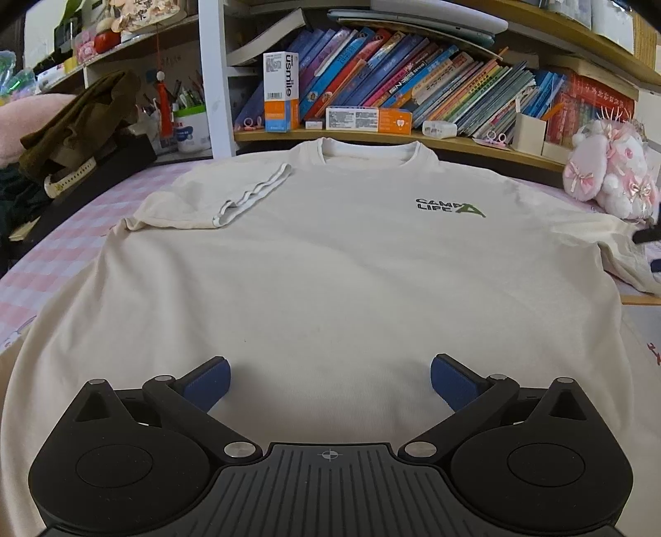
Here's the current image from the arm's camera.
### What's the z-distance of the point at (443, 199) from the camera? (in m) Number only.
0.329

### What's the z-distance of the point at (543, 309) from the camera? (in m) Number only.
0.183

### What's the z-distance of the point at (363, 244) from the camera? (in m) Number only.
0.250

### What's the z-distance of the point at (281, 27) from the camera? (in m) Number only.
0.385

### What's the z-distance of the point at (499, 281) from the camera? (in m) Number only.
0.210

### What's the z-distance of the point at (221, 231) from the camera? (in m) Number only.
0.271

